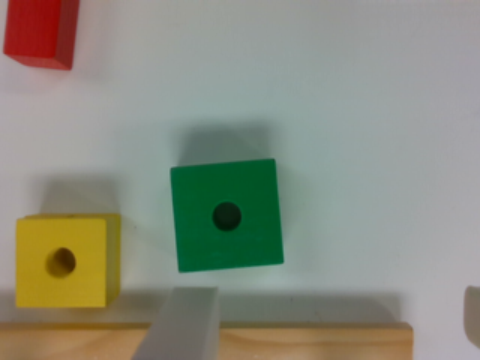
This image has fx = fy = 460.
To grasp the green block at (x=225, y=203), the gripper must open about 5.5 cm.
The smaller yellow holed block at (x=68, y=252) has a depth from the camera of 26.2 cm.
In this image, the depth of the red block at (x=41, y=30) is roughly 24.5 cm.
